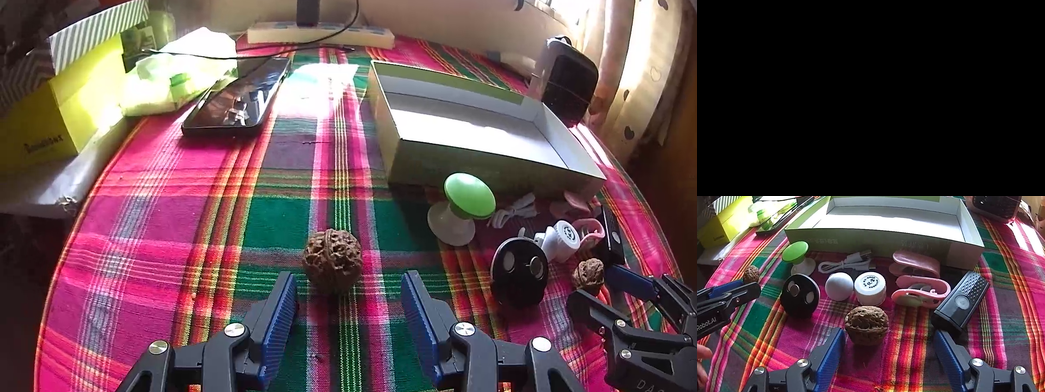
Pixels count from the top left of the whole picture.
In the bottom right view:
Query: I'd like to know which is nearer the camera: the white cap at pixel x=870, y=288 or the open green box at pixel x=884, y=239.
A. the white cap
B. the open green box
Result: A. the white cap
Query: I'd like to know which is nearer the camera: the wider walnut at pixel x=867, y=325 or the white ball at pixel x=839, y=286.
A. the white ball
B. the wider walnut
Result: B. the wider walnut
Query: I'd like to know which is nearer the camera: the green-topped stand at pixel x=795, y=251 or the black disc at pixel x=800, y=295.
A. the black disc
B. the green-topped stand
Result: A. the black disc
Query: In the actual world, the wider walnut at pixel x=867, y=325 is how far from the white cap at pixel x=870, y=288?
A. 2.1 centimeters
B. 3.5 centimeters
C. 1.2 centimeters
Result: B. 3.5 centimeters
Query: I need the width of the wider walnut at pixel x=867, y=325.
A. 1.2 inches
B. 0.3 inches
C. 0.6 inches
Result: A. 1.2 inches
